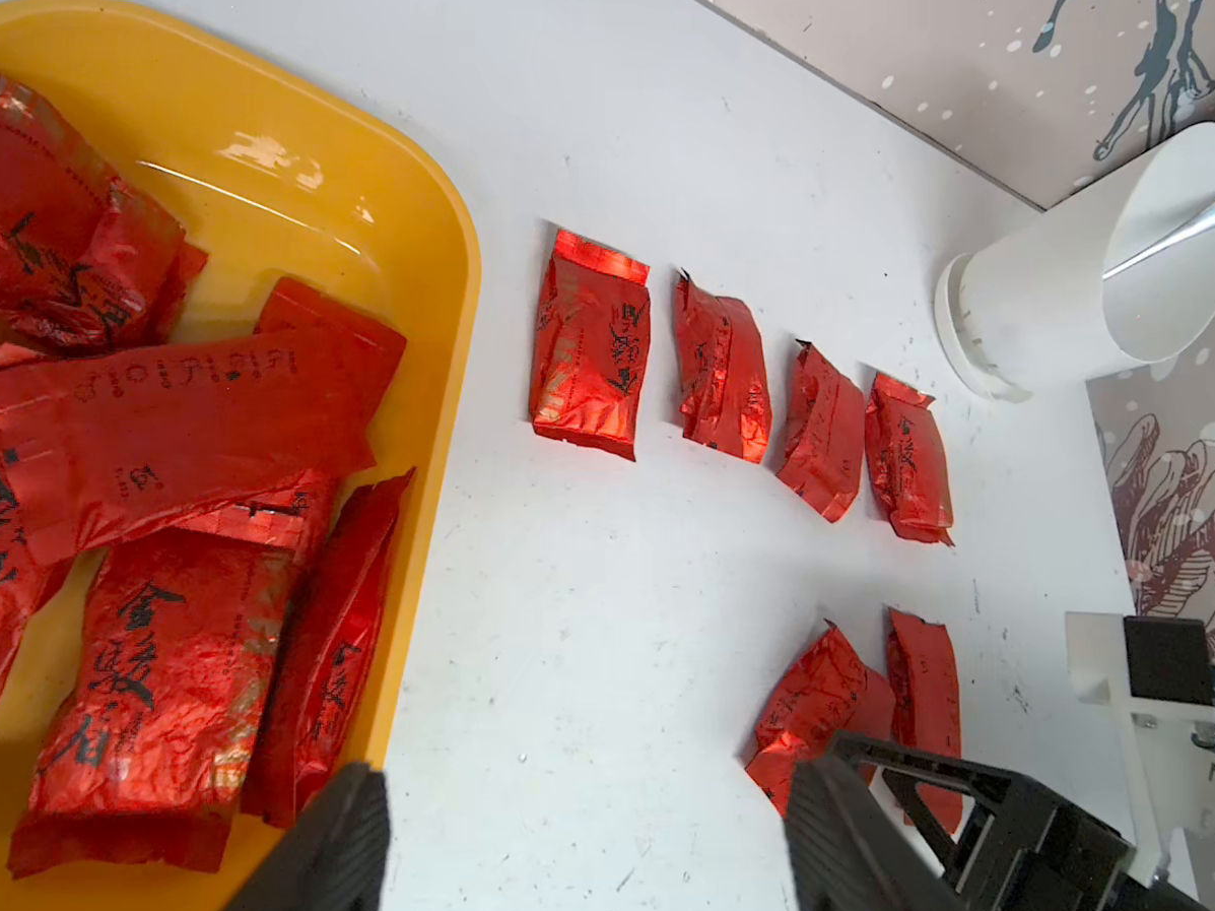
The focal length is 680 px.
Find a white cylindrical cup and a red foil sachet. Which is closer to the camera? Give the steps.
White cylindrical cup: pixel (1041, 325), depth ~ 46.2 cm
Red foil sachet: pixel (12, 219), depth ~ 19.4 cm
Comparison: 19.4 < 46.2
Closer: red foil sachet
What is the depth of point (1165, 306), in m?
0.470
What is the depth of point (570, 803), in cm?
28.4
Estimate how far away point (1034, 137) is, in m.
0.670
